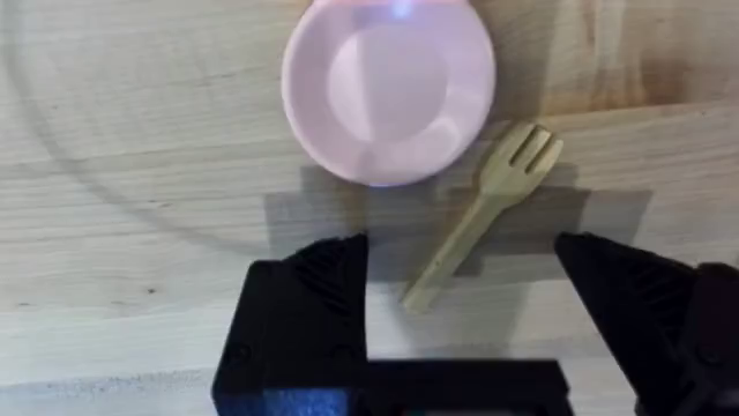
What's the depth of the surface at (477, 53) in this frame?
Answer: It's roughly 15.2 centimetres from the lens.
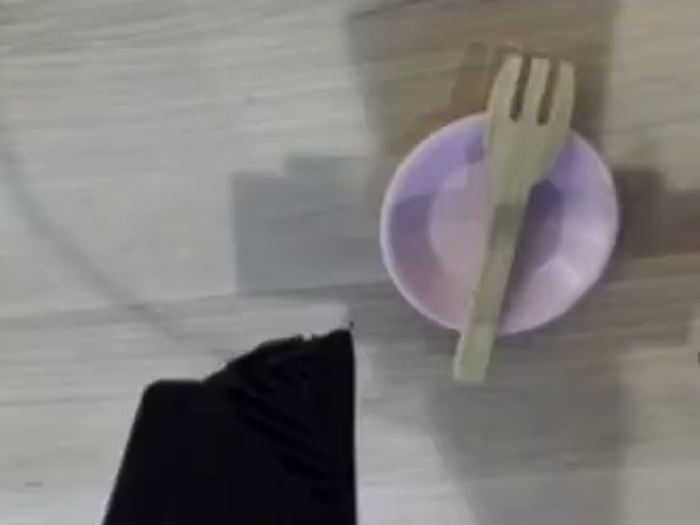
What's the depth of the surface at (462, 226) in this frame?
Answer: It's roughly 26.6 centimetres from the lens.
